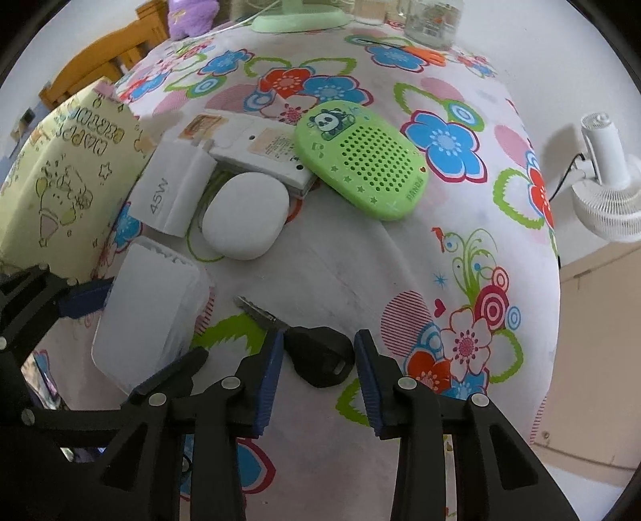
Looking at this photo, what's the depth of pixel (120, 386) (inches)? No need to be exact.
4 in
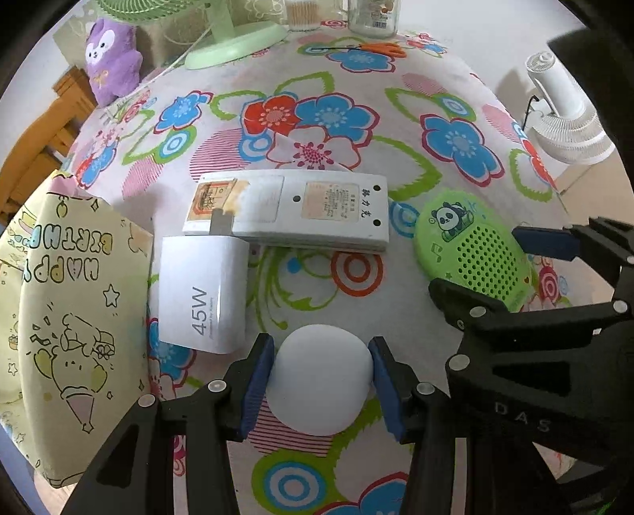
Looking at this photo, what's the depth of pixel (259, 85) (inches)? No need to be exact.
8 in
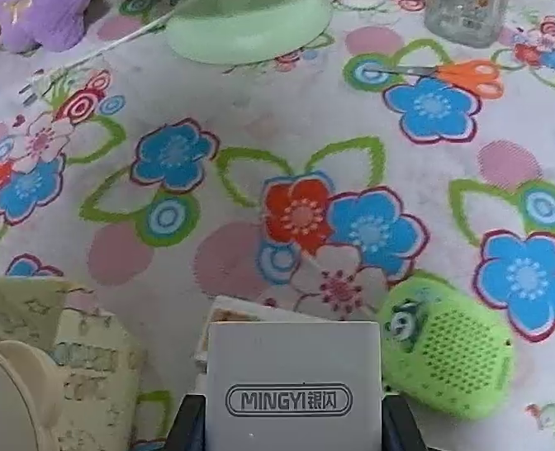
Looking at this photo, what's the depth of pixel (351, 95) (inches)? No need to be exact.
17 in
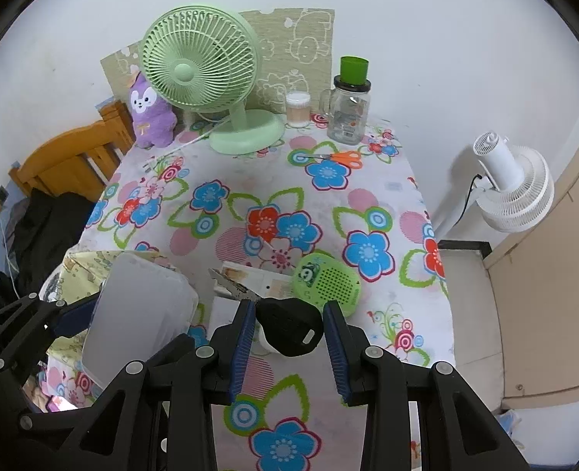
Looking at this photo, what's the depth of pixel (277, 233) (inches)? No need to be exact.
14 in
